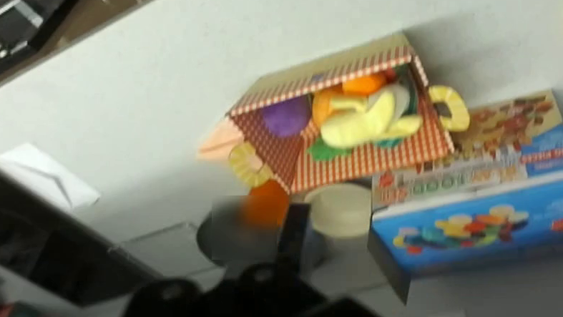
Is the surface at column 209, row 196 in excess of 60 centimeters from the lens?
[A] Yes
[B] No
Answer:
A
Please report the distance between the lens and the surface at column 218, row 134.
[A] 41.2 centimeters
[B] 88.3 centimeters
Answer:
B
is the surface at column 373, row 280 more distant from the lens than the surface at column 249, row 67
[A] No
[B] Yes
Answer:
B
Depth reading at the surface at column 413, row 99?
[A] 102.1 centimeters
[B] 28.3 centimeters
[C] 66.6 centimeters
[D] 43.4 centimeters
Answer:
C
